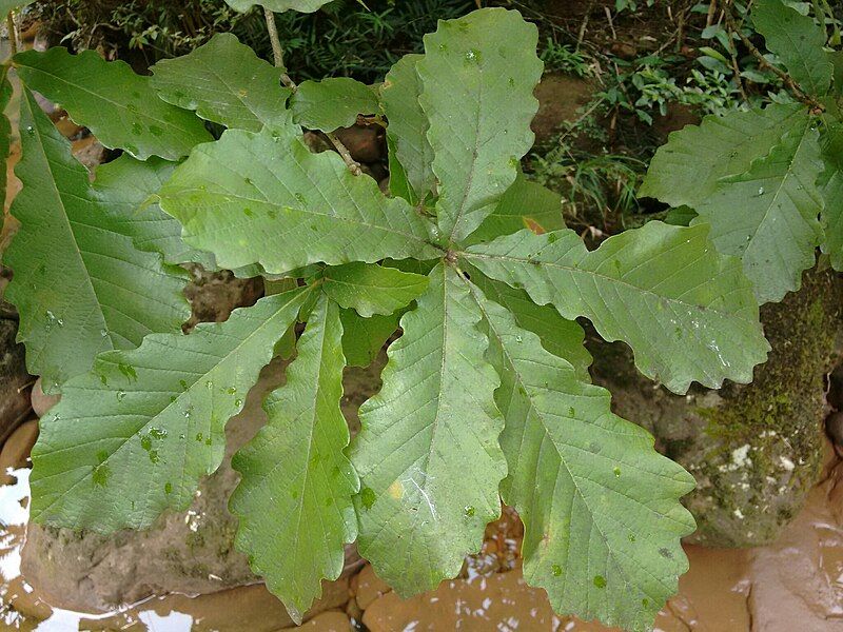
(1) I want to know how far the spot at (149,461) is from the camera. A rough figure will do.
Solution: 61 cm
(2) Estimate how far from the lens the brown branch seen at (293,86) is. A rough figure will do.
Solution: 71 cm
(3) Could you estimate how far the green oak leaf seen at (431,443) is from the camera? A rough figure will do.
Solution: 60 cm
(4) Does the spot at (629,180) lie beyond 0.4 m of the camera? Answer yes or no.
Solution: yes
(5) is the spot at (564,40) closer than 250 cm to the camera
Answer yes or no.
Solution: yes
